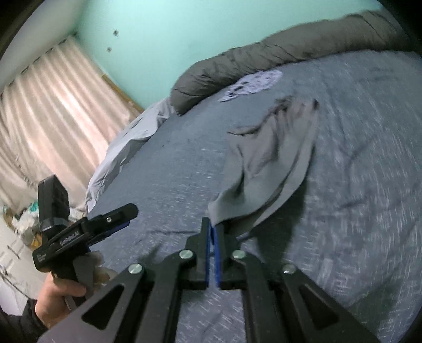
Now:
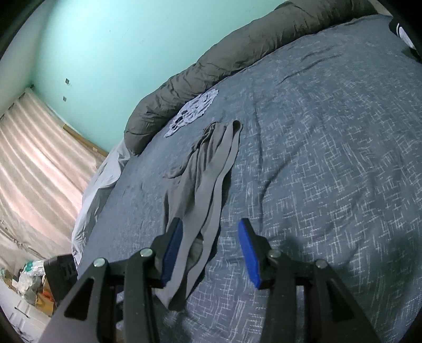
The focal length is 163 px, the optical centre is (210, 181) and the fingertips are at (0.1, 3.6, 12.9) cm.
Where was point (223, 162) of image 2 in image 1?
[304, 131]
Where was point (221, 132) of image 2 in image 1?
[299, 106]
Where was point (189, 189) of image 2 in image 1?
[273, 143]
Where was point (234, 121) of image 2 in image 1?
[314, 100]
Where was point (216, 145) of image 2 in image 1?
[296, 115]
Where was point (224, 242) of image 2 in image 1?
[310, 199]
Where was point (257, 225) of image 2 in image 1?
[346, 189]
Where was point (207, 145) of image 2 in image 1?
[285, 113]
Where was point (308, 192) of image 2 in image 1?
[385, 172]
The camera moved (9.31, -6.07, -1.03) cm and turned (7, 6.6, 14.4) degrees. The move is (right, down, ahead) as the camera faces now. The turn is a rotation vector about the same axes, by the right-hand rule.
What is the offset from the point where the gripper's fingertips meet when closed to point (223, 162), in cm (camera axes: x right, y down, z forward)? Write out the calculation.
In image 1: (304, 131)
Lens distortion: too large to triangulate
Depth by eye: about 28.7 cm
Right of the camera = (x - centre x) * depth / focal length = (223 - 210) * 28.7 / 163 = 2.3 cm
Down from the camera = (y - centre y) * depth / focal length = (162 - 181) * 28.7 / 163 = -3.3 cm
From the fingertips = (right, down, depth) - fingertips = (2.3, -3.3, 28.7) - (0.1, 3.6, 12.9) = (2.2, -6.9, 15.8) cm
Between the fingers? no
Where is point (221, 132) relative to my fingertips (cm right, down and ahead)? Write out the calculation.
In image 1: (299, 106)
Lens distortion: too large to triangulate
Depth by eye: about 33.6 cm
Right of the camera: about 2.4 cm
Down from the camera: about -10.5 cm
From the fingertips = (right, down, depth) - fingertips = (2.4, -10.5, 33.6) - (0.1, 3.6, 12.9) = (2.3, -14.1, 20.7) cm
Between the fingers? no
